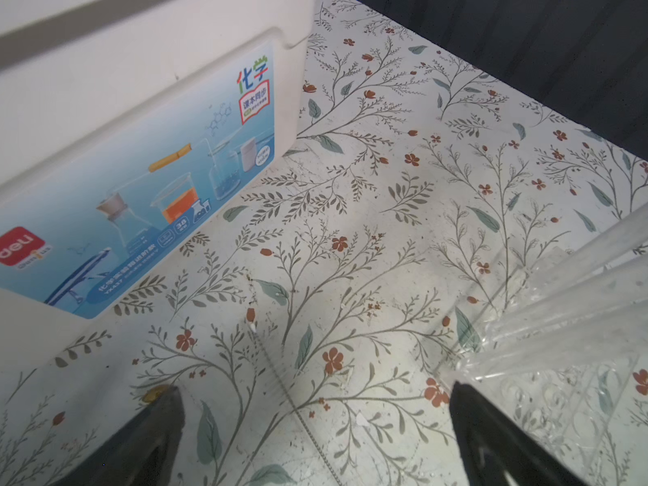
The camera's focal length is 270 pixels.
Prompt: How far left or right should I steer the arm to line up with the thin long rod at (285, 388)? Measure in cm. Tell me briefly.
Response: About 2.0 centimeters left.

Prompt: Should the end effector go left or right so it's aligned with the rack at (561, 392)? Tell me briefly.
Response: Confirmed: right.

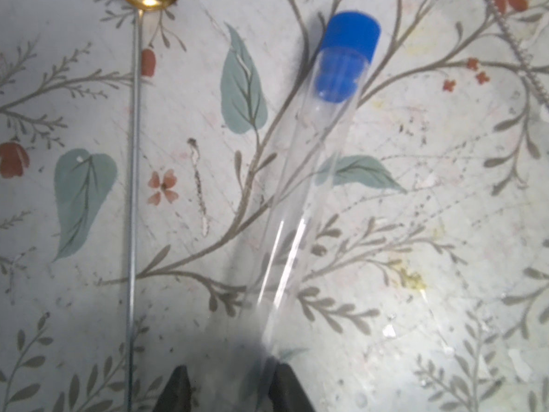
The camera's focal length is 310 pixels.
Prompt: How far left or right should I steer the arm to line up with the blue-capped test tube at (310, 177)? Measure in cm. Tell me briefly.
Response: About 2.6 centimeters right.

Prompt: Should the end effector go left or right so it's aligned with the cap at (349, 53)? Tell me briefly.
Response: Confirmed: right.

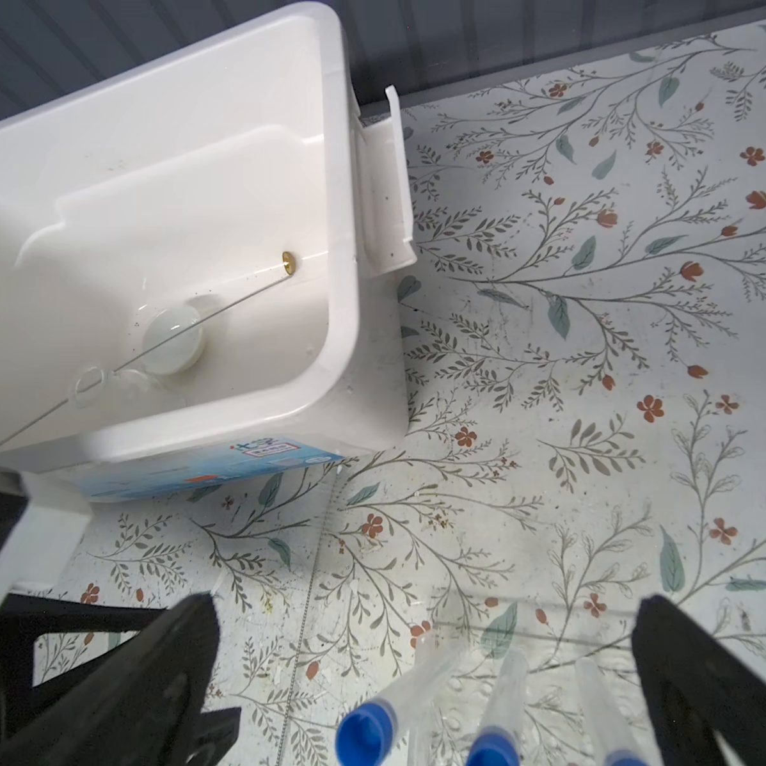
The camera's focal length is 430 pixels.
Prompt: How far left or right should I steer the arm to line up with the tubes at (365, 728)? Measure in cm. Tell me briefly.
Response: About 1.7 centimeters left.

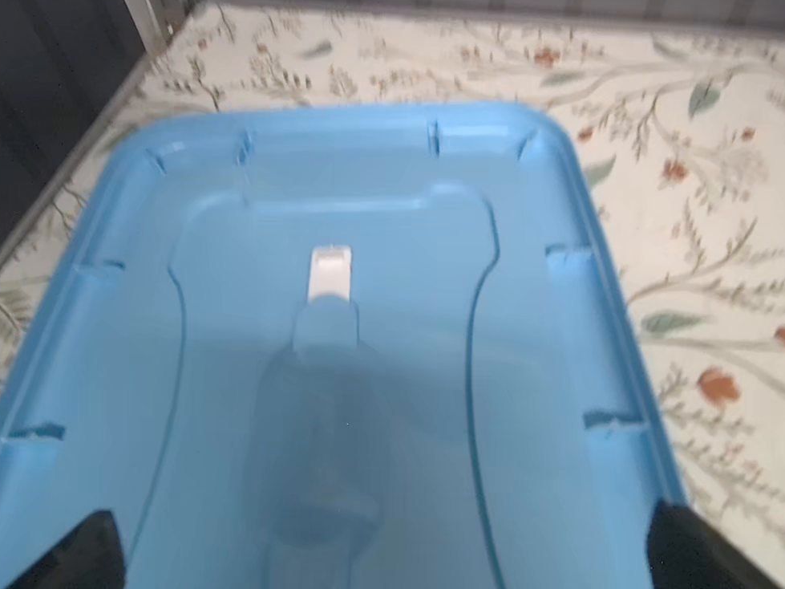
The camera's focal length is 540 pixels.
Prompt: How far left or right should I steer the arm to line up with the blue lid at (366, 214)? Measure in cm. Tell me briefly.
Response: About 0.7 centimeters left.

